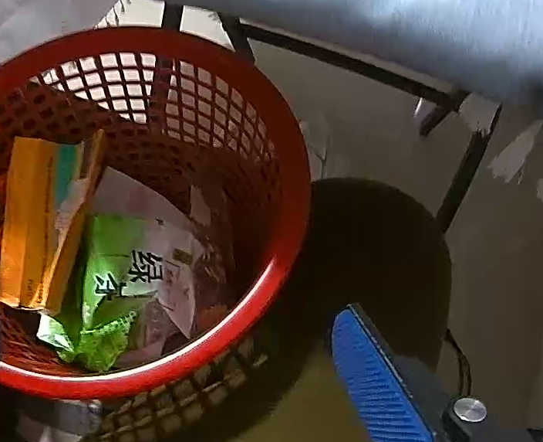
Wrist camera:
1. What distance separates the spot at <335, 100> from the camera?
40.0 inches
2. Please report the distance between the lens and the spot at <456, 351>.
31.8 inches
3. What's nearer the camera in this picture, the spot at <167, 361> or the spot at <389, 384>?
The spot at <389, 384>
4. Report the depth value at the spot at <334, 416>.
8.3 inches
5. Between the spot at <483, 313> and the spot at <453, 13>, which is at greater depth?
The spot at <483, 313>
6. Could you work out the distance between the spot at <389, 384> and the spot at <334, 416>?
5.2 inches
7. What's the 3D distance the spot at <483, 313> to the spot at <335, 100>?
21.4 inches
